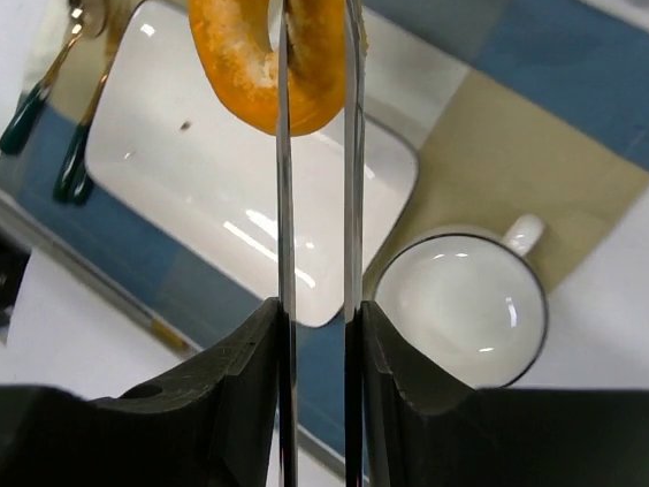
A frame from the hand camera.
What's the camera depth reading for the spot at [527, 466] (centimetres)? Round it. 3cm
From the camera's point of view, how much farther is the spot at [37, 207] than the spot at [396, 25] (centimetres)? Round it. 14cm
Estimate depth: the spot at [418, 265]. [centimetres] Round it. 30cm
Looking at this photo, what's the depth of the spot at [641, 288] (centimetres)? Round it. 28cm
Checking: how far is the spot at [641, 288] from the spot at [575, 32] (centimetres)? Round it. 17cm
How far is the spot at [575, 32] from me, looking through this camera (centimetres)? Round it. 26cm
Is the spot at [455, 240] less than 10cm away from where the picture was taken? No
